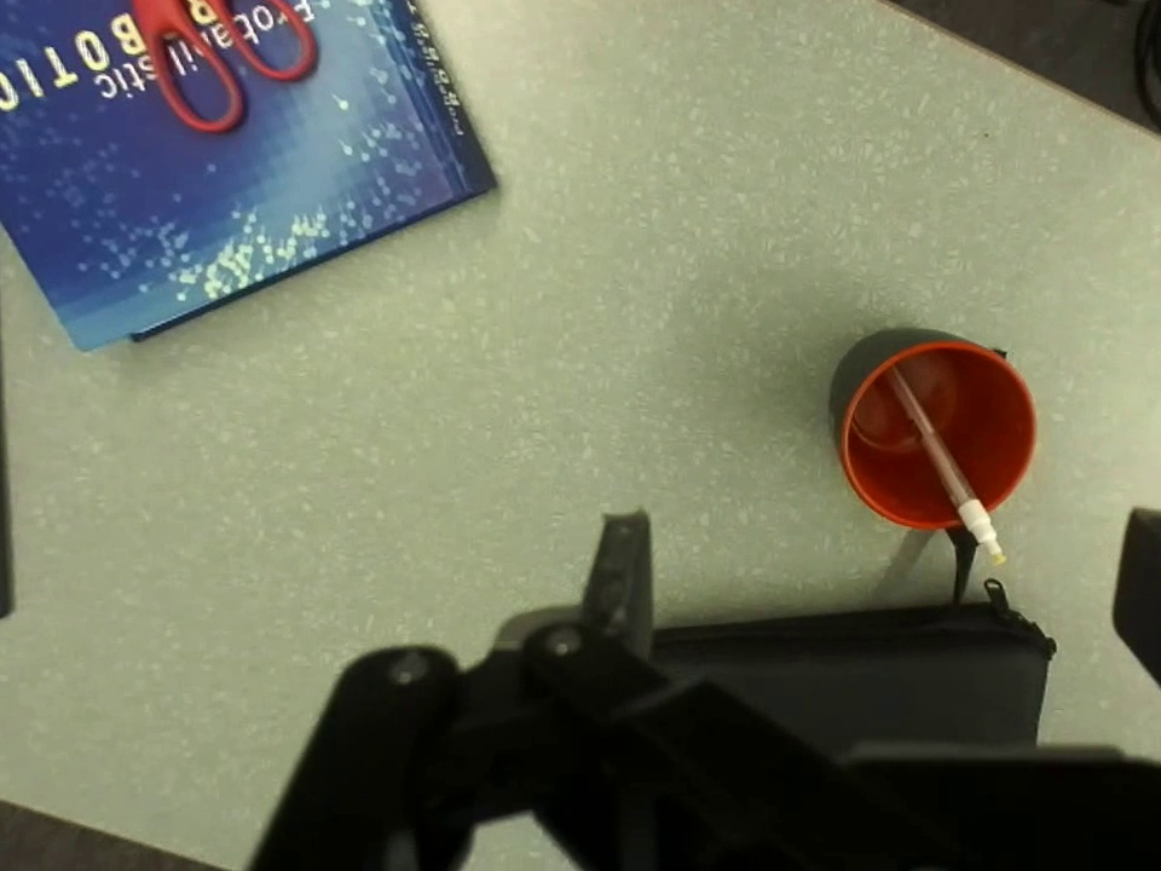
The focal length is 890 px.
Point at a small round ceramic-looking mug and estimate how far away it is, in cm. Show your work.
Location: (1003, 425)
Endpoints: (933, 332), (933, 531)
Apparent span = 531 - 332 = 199 px
Actual span ~ 9.2 cm
Distance = focal length * actual span / apparent span = 890 * 9.2 / 199 = 41.1 cm
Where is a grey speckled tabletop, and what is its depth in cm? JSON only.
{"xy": [622, 364], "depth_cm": 47.0}
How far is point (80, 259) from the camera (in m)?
0.414
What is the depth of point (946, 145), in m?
0.442
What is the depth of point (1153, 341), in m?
0.474
